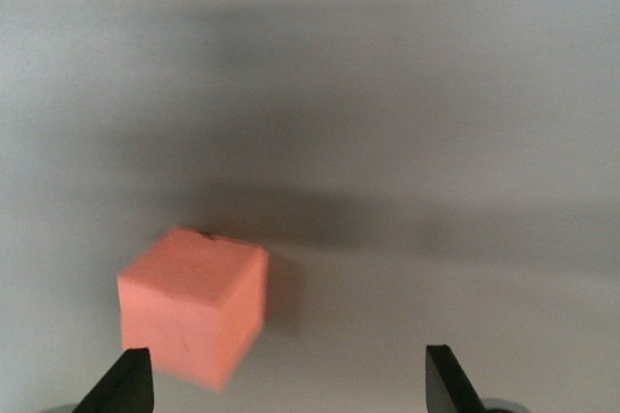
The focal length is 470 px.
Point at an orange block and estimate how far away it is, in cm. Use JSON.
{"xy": [192, 291], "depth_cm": 23.3}
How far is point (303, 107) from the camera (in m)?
0.253
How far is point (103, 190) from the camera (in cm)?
31.6
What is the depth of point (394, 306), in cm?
28.9
